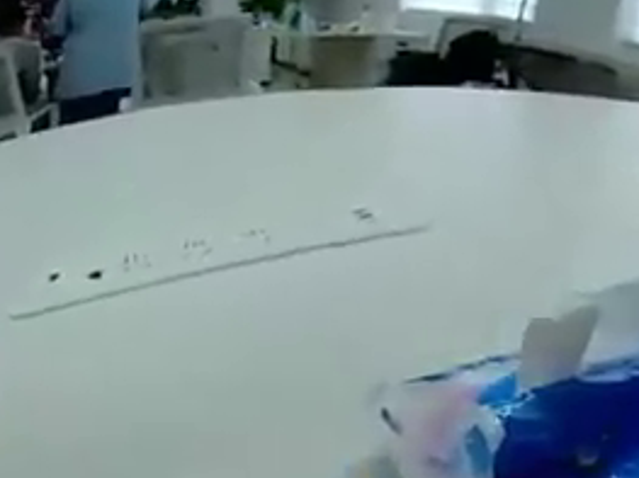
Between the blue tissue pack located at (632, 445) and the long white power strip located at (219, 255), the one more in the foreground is the blue tissue pack.
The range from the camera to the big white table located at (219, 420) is 20.3 cm.
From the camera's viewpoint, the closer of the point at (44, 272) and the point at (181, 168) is the point at (44, 272).
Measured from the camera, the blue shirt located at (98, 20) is 211.1 cm away.
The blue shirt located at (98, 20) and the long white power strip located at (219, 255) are 229.8 cm apart.
